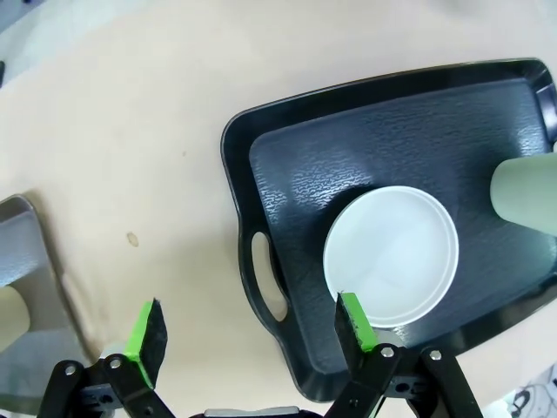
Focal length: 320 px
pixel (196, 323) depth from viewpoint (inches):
11.8
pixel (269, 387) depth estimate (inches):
12.1
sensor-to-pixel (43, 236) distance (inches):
11.2
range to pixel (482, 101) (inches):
10.6
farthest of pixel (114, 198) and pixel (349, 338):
pixel (114, 198)
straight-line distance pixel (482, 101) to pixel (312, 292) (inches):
10.6
